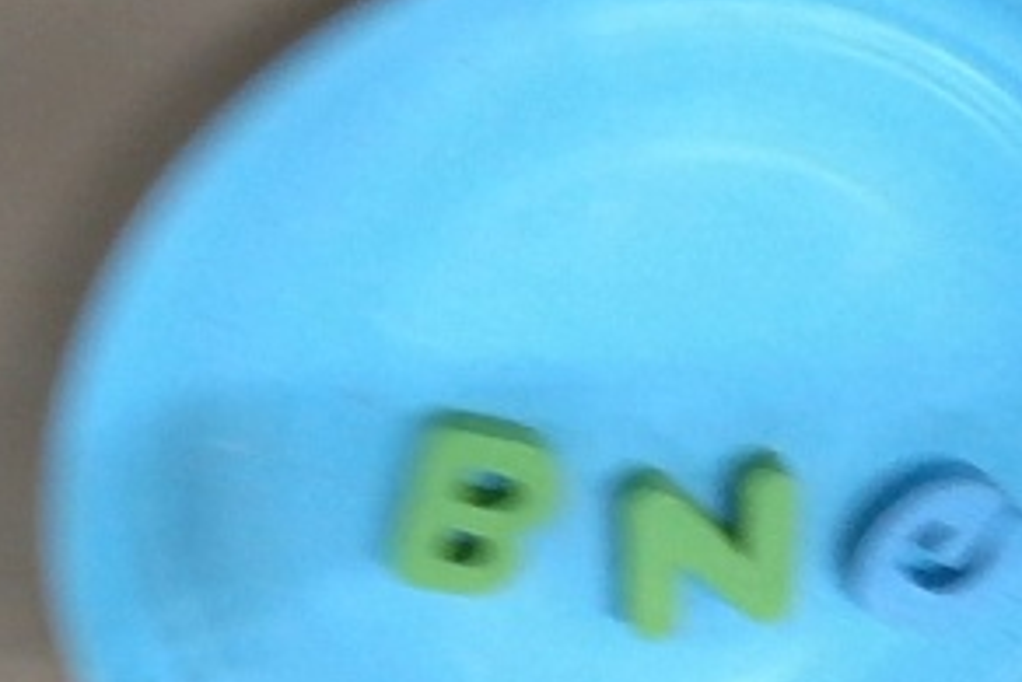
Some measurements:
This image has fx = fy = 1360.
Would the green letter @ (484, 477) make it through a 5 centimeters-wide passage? Yes
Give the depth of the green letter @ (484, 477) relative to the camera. Approximately 22.9 centimeters
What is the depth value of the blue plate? Approximately 22.7 centimeters
